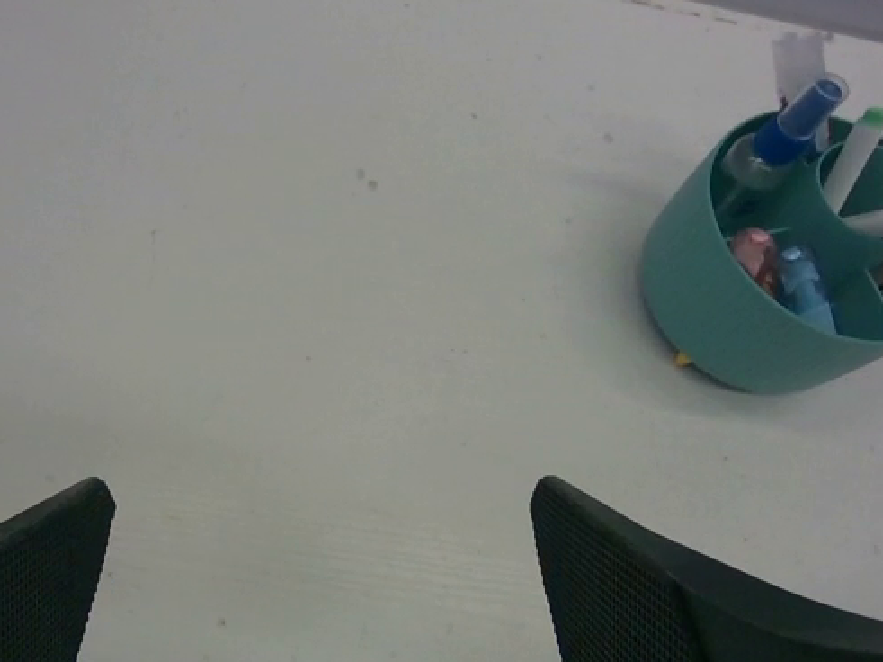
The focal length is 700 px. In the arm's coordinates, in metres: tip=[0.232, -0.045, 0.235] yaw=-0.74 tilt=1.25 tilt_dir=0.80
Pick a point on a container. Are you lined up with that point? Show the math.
Container: at (747, 308)
Going straight down, the gripper lands at: (284, 635)
Offset right in the picture ≈ 0.229 m
Offset up in the picture ≈ 0.155 m
Picture right, in the arm's axes = (cos(yaw), sin(yaw)) = (cos(-0.74), sin(-0.74)) = (0.738, -0.674)
Picture up, in the arm's axes = (-sin(yaw), cos(yaw)) = (0.674, 0.738)
Move = offset right * picture right + offset up * picture up = 0.229 * (0.738, -0.674) + 0.155 * (0.674, 0.738) = (0.273, -0.040) m
Goal = tip + move = (0.232, -0.045) + (0.273, -0.040) = (0.505, -0.085) m
Distance to move = sqrt(0.273^2 + (-0.040)^2) = 0.276 m
Lined up (within 0.02 m)? 0.276 >= 0.02, so no
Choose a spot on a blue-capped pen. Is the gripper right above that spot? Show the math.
Blue-capped pen: at (802, 114)
Going straight down, the gripper lands at: (284, 635)
Offset right in the picture ≈ 0.228 m
Offset up in the picture ≈ 0.220 m
Picture right, in the arm's axes = (cos(yaw), sin(yaw)) = (cos(-0.74), sin(-0.74)) = (0.738, -0.674)
Picture up, in the arm's axes = (-sin(yaw), cos(yaw)) = (0.674, 0.738)
Move = offset right * picture right + offset up * picture up = 0.228 * (0.738, -0.674) + 0.220 * (0.674, 0.738) = (0.317, 0.009) m
Goal = tip + move = (0.232, -0.045) + (0.317, 0.009) = (0.549, -0.036) m
Distance to move = sqrt(0.317^2 + 0.009^2) = 0.317 m
Lined up (within 0.02 m)? 0.317 >= 0.02, so no
